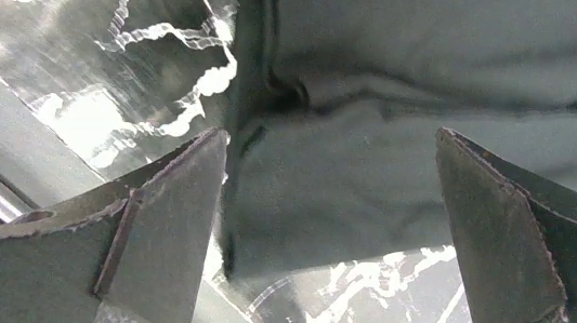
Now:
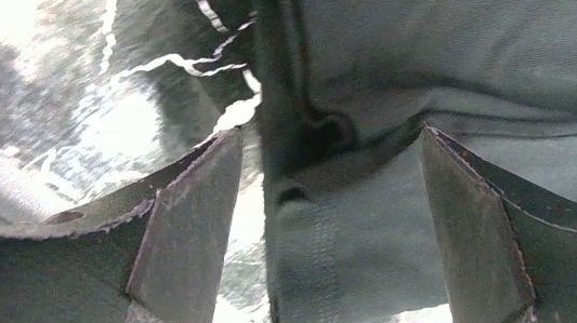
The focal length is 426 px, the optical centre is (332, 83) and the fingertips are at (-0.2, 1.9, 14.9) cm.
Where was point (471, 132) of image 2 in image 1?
[395, 110]
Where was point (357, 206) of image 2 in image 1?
[306, 165]
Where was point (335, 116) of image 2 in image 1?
[294, 88]
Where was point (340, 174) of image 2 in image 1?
[294, 136]
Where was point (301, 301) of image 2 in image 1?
[254, 243]
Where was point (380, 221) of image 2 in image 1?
[319, 180]
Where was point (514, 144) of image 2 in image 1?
[425, 121]
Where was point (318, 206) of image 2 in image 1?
[273, 162]
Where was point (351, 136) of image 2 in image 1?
[305, 105]
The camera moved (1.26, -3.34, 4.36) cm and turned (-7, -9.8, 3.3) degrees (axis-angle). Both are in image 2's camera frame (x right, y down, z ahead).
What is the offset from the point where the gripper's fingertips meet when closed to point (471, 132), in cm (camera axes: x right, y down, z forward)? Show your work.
Match in image 1: (395, 110)
Lens distortion: small
Corrected for the turn = (395, 110) rotated by (7, 9.8, -3.3) degrees = (472, 52)
Disparity in y = 52 − 132 = -80 px
Pixels from centre = 52 − 83 = -31 px
Depth = (focal length × move down − pixels from centre × move ahead) / disparity = (426 × (-3.34) − (-31) × 4.36) / (-80) = (-1422.84 − (-135.16)) / (-80) = -1287.68 / (-80) = 16.1 cm
Right of the camera = (x − centre x) × depth / focal length = (471 − 332) × 16.1 / 426 = 5.3 cm
Down from the camera = (y − centre y) × depth / focal length = (132 − 83) × 16.1 / 426 = 1.9 cm
Offset = (right, down, depth) − fingertips = (5.3, 1.9, 16.1) − (-0.2, 1.9, 14.9) = (5.5, 0.0, 1.2) cm
Between the fingers? no
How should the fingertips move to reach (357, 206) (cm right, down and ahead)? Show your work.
Match in image 1: (306, 165)
Lens distortion: small
Corrected for the turn = (306, 165) rotated by (7, 9.8, -3.3) degrees = (382, 111)
Disparity in y = 111 − 206 = -95 px
Pixels from centre = 111 − 83 = 28 px
Depth = (focal length × move down − pixels from centre × move ahead) / disparity = (426 × (-3.34) − 28 × 4.36) / (-95) = (-1422.84 − 122.08) / (-95) = -1544.92 / (-95) = 16.3 cm
Right of the camera = (x − centre x) × depth / focal length = (357 − 332) × 16.3 / 426 = 1.0 cm
Down from the camera = (y − centre y) × depth / focal length = (206 − 83) × 16.3 / 426 = 4.7 cm
Offset = (right, down, depth) − fingertips = (1.0, 4.7, 16.3) − (-0.2, 1.9, 14.9) = (1.2, 2.8, 1.4) cm
Between the fingers? no
